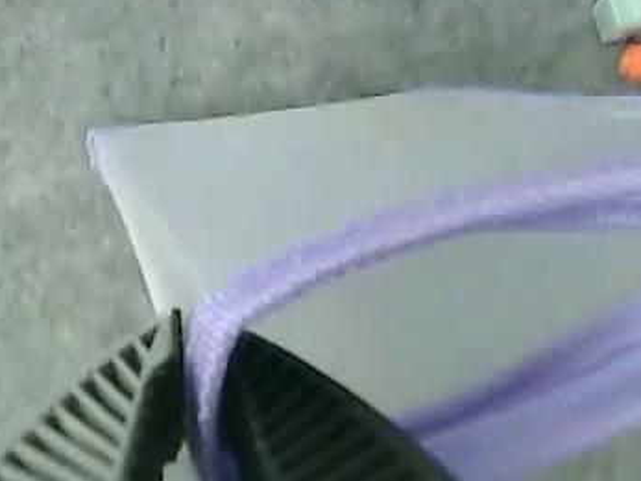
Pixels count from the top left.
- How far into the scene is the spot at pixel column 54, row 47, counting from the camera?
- ~32.1 centimetres
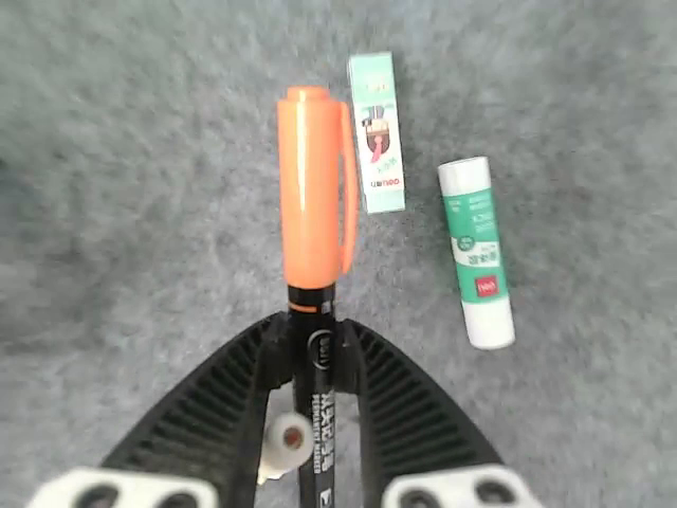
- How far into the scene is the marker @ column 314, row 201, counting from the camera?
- ~11.2 centimetres
